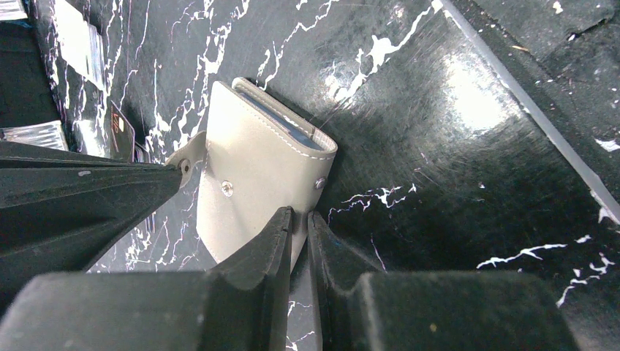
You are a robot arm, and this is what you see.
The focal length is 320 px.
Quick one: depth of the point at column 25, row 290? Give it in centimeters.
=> 3.3 cm
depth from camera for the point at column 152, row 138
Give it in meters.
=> 0.264 m
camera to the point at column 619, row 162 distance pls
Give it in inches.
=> 3.4 in
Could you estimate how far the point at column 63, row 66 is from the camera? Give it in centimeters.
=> 41.1 cm
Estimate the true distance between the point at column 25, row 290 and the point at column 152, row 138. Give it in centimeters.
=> 25.5 cm
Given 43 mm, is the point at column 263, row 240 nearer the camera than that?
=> no
